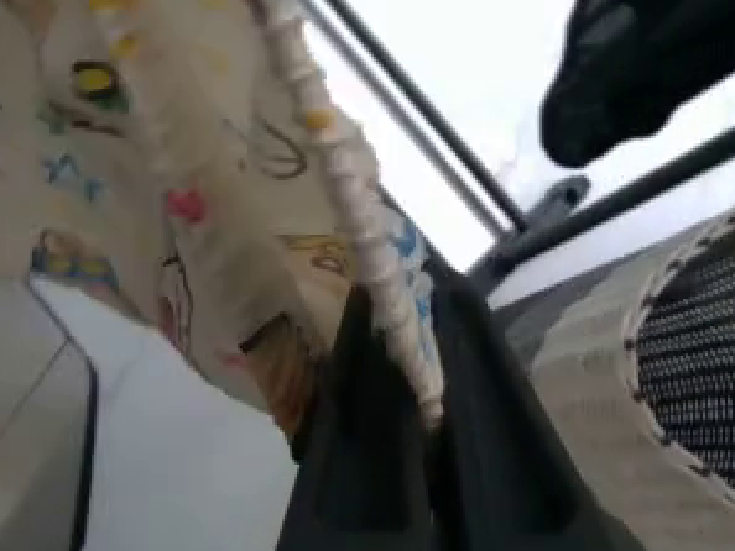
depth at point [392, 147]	43.0 inches
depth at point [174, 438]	33.8 inches
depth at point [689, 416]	43.4 inches
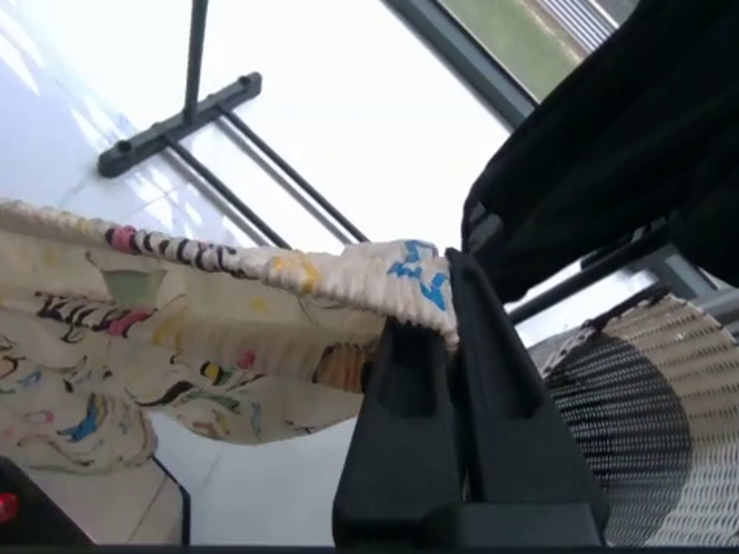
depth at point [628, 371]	36.5 inches
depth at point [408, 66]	57.7 inches
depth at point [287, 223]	43.9 inches
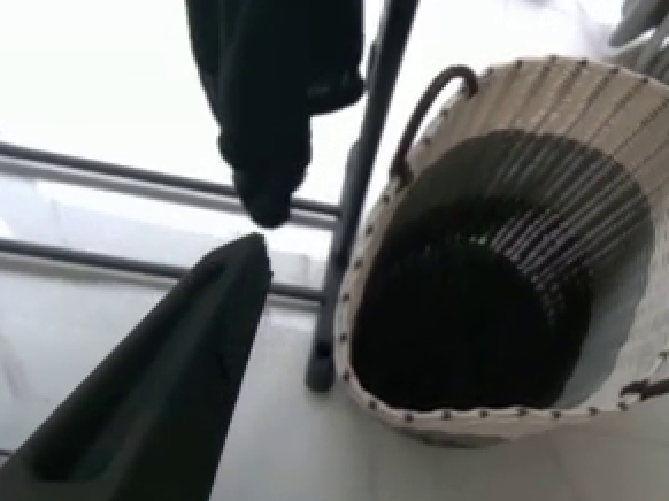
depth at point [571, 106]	36.8 inches
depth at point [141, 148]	50.8 inches
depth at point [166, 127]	51.5 inches
